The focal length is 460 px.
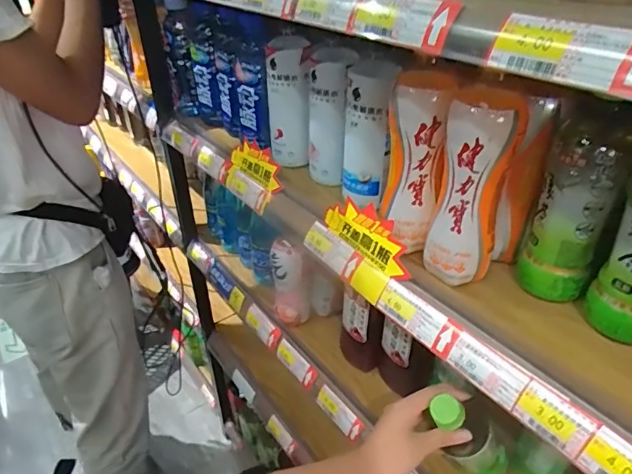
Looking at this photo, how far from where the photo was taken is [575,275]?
1.455ft

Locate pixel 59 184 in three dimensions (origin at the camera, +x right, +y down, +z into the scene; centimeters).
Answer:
(-42.7, -8.7, 76.0)

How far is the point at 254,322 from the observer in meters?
0.882

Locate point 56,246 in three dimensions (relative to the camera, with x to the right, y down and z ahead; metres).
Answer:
(-0.453, 0.016, 0.800)

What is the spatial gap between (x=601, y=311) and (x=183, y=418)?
145.1cm

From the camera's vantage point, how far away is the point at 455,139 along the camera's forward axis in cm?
40.4

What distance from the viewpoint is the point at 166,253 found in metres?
1.564

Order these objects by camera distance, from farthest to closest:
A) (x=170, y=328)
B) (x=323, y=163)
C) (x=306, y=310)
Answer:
(x=170, y=328)
(x=306, y=310)
(x=323, y=163)

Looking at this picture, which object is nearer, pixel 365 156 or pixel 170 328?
pixel 365 156

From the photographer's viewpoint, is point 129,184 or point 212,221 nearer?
point 212,221

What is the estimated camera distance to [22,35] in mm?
594

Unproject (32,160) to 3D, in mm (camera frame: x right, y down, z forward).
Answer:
(-441, -120, 712)

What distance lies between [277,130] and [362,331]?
0.329 metres

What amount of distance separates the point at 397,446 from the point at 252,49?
1.894 ft

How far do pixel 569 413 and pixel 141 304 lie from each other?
1.889m

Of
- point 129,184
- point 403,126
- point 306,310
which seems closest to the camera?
point 403,126

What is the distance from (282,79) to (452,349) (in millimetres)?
422

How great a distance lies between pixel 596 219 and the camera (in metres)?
0.409

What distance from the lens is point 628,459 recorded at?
1.116 ft

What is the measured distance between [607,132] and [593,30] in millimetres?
209

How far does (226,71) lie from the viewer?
747 millimetres

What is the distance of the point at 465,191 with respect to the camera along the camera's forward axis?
42.4 cm
